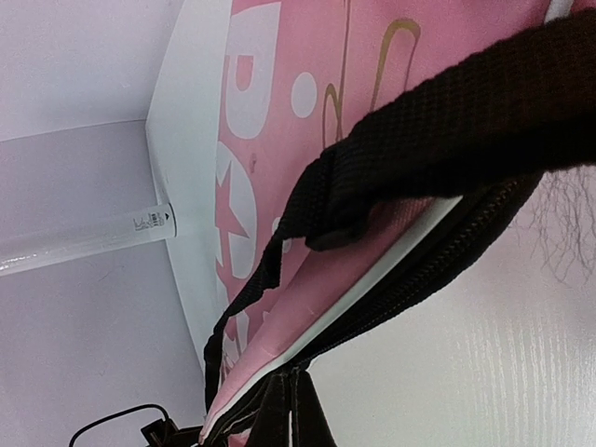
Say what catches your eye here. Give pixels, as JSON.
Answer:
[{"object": "black strap", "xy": [439, 101]}]

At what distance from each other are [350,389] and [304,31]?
246mm

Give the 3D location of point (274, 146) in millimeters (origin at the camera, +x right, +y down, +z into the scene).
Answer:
(-13, -56, 228)

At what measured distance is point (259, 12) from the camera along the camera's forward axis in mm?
211

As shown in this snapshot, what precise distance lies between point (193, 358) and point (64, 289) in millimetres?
331

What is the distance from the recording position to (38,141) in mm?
568

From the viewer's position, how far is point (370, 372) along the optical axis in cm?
19.0

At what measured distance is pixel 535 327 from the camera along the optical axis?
0.10 meters

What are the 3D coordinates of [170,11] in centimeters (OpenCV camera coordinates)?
(-18.7, -33.0, 39.7)

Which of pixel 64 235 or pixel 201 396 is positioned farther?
pixel 201 396

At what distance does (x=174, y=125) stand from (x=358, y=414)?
45.9cm

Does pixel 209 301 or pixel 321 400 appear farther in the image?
pixel 209 301

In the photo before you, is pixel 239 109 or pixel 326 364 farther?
pixel 239 109

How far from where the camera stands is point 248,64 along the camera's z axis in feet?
0.78

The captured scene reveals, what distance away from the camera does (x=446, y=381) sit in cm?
13.9

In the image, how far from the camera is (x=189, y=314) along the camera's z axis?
0.64m

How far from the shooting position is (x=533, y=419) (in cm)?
9.7

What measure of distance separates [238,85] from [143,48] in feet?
1.15
